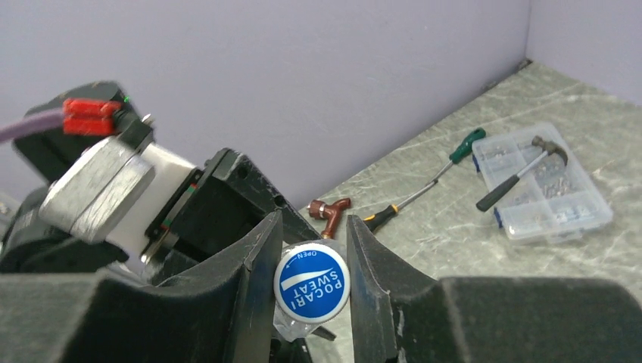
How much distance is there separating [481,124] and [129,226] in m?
0.67

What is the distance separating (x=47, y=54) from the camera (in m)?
0.43

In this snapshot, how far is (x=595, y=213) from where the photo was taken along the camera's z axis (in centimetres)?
45.6

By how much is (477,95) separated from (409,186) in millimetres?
298

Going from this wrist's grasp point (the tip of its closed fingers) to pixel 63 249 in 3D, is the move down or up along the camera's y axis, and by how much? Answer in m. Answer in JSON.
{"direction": "down", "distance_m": 0.030}

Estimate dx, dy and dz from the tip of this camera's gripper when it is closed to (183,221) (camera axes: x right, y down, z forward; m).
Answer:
(-0.077, 0.005, 0.041)

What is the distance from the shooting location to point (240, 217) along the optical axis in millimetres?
224

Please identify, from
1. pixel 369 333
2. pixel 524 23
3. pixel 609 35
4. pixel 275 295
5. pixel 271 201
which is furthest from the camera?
pixel 524 23

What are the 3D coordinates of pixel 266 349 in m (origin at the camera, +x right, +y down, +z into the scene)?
(-0.021, 0.059, 0.113)

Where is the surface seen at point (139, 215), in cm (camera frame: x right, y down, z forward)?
(-10.4, 2.0, 18.1)

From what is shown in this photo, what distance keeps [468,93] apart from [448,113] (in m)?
0.06

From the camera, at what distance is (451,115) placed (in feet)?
2.38

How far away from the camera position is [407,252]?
572mm

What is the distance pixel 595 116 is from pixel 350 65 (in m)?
0.45

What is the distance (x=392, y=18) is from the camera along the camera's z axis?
22.59 inches

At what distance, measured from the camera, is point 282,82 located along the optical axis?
0.57 meters

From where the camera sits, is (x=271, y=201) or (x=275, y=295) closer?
(x=275, y=295)

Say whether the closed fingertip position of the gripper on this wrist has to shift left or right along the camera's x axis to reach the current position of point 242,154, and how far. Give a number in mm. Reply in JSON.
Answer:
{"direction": "left", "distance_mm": 45}

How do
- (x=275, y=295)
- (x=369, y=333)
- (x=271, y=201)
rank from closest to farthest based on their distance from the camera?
(x=369, y=333), (x=275, y=295), (x=271, y=201)

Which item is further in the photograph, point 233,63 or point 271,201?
point 233,63

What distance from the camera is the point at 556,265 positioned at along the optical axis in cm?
47.1

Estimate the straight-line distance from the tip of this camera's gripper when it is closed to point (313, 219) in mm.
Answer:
556

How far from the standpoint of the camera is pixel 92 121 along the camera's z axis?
15.2 centimetres

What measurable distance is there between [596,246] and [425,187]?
272 mm

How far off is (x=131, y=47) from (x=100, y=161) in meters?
0.40

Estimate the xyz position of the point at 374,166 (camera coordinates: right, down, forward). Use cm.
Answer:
(10.4, -2.9, 72.3)

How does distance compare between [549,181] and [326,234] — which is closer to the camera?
[549,181]
